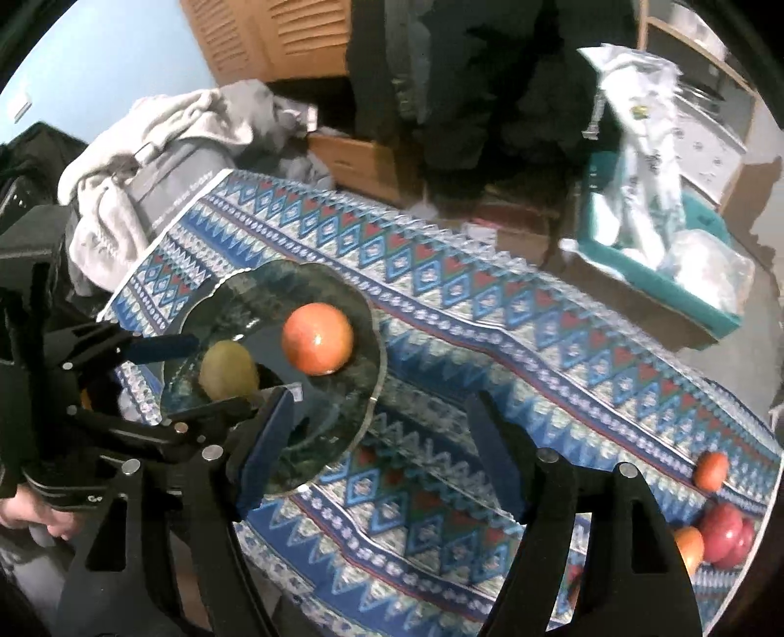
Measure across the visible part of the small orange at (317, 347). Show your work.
Actual span ~ 6.2 cm
Edge pixels: (317, 303), (317, 375)
Span in the image = 375 - 303 = 72 px
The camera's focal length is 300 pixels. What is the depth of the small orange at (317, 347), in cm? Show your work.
Depth = focal length * actual span / span in the image = 300 * 6.2 / 72 = 25.8 cm
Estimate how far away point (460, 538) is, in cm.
18.7
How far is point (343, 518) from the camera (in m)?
0.21
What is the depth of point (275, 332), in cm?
32.4
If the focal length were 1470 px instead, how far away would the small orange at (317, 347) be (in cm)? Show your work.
Depth = focal length * actual span / span in the image = 1470 * 6.2 / 72 = 126.6 cm
